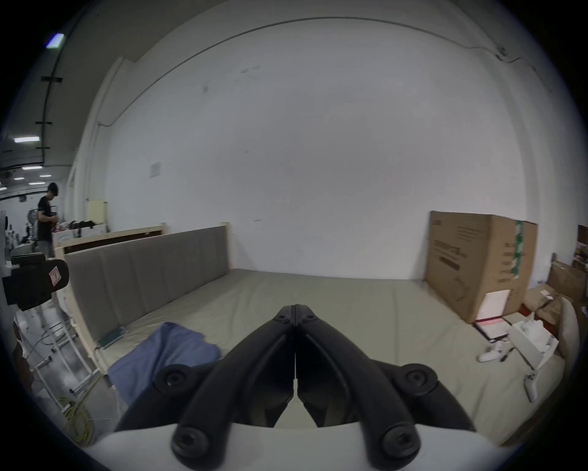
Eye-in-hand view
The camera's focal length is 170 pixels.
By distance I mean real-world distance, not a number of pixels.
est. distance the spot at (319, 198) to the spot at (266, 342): 112.6cm
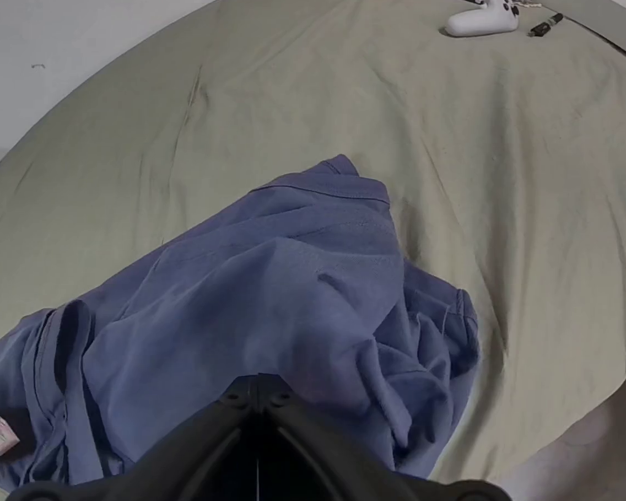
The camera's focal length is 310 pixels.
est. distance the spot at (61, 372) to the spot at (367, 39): 46.4cm
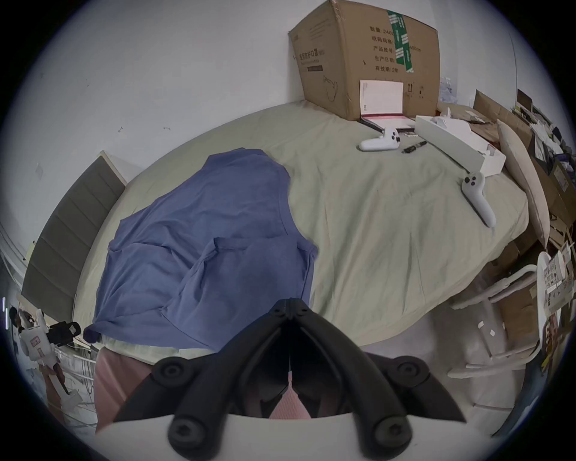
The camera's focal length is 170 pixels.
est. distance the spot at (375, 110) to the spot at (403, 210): 51.2cm
